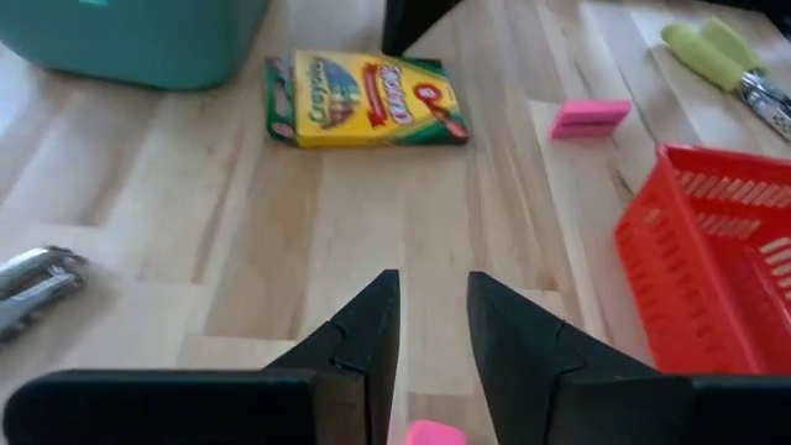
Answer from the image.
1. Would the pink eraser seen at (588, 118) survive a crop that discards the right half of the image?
No.
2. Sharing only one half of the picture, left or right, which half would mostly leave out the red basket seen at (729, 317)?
Left.
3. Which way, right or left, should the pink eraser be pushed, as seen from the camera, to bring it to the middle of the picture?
Left.
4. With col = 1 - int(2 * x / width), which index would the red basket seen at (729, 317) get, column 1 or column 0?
Column 0.
